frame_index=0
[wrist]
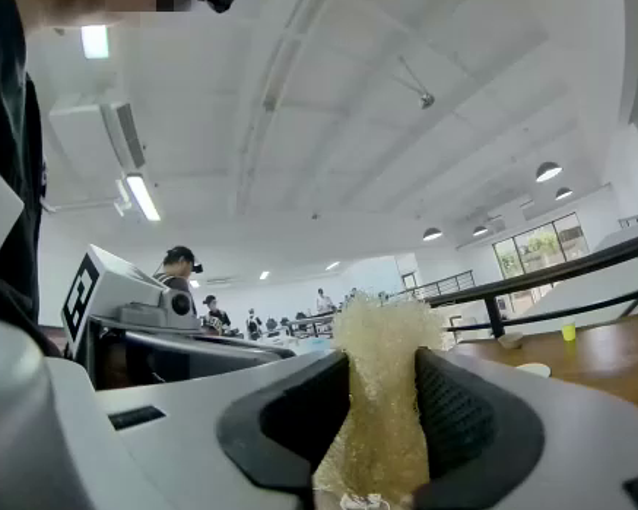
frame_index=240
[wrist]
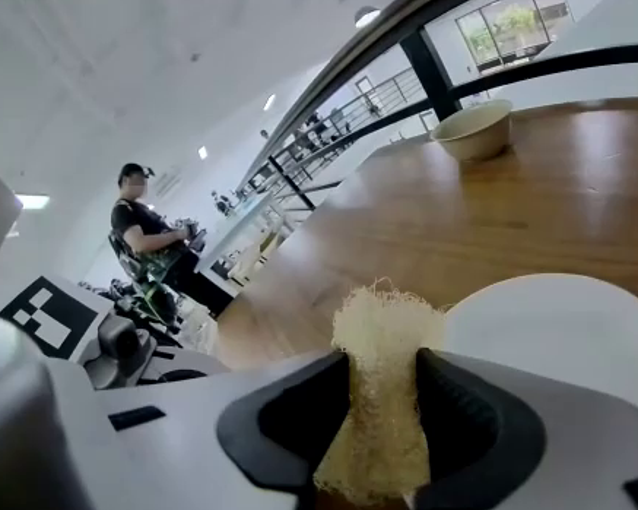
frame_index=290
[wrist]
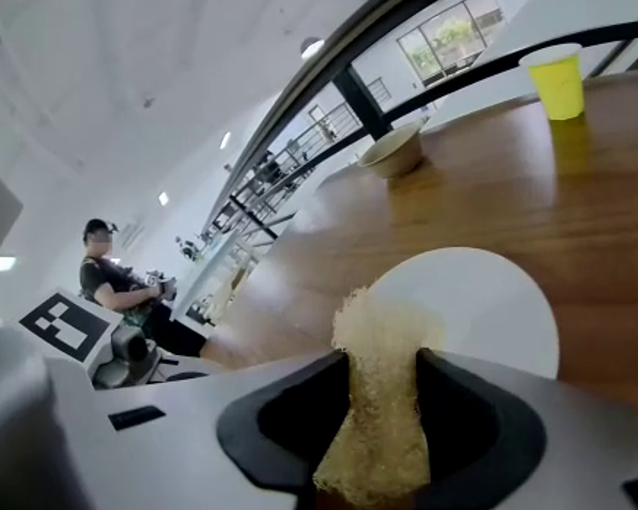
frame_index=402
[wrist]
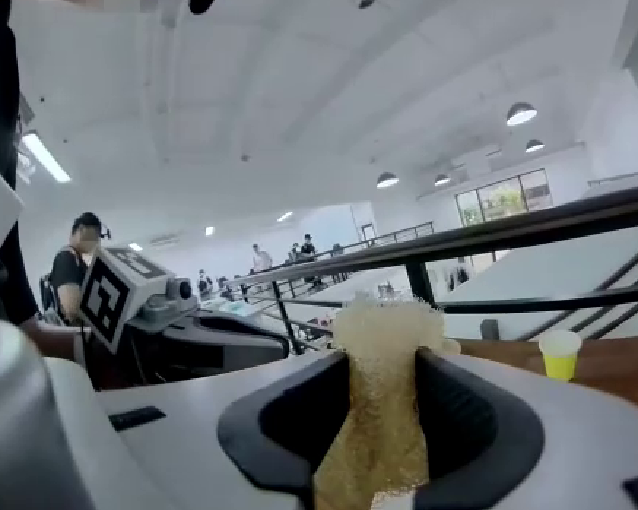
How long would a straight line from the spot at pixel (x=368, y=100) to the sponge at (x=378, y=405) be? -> 14.0 feet
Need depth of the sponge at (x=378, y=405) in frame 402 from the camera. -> 0.3 feet
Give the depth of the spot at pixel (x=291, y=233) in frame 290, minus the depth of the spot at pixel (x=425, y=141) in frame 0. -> -9.0 feet
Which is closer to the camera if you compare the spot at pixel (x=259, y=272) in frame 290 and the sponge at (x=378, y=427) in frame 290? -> the sponge at (x=378, y=427) in frame 290
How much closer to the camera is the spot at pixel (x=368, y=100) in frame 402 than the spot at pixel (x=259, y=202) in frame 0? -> 3.8 feet
